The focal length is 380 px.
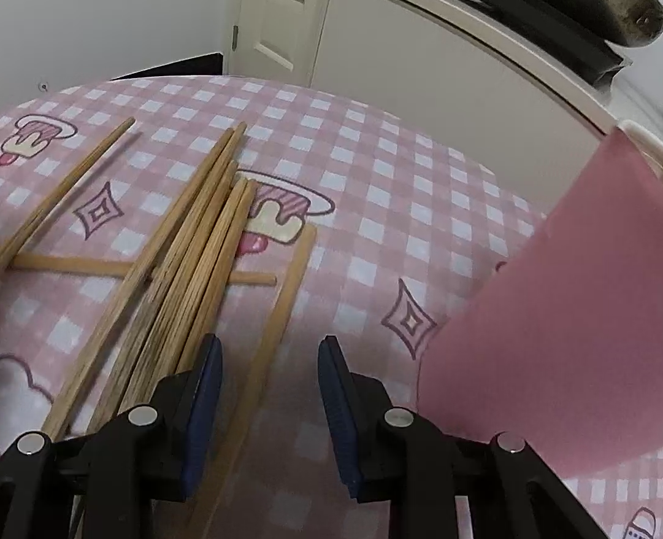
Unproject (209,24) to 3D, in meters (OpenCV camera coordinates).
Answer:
(-0.471, -1.023, 1.284)

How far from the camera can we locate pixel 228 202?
0.519 ft

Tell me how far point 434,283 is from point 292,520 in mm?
112

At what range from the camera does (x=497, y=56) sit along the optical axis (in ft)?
0.941

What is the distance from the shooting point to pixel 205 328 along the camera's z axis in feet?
0.412

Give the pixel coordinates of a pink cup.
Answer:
(594, 318)

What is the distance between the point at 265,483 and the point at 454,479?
6.2cm

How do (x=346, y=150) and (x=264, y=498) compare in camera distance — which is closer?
(x=264, y=498)

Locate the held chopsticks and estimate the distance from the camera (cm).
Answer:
(66, 183), 14.1 cm

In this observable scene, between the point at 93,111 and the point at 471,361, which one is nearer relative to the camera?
the point at 471,361

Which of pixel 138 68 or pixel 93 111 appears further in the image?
pixel 138 68

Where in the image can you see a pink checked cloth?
[392, 172]

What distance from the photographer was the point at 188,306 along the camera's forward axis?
12.6 cm

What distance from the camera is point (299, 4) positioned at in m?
1.014

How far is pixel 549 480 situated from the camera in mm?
60

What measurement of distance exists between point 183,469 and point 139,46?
5.182 ft

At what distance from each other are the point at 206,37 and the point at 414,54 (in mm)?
1373

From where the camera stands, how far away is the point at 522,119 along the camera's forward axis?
11.83 inches

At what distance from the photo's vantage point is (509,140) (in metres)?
0.320

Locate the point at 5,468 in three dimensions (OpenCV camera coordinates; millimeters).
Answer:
(-60, 41, 45)
